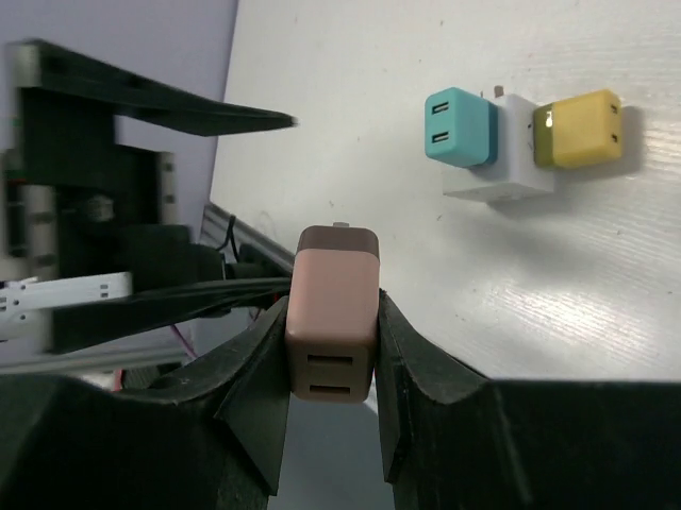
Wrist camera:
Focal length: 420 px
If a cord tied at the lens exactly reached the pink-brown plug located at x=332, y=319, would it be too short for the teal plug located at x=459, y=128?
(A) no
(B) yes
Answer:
(B) yes
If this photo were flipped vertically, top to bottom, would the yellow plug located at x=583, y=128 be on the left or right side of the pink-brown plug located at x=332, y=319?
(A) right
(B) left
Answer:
(A) right
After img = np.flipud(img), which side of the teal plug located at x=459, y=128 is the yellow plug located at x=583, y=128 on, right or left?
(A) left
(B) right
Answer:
(B) right
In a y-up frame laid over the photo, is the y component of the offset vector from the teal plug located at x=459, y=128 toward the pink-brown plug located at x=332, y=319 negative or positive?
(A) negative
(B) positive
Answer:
(A) negative
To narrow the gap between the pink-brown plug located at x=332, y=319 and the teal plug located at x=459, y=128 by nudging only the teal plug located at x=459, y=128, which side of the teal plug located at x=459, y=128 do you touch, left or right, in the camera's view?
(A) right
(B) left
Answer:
(A) right
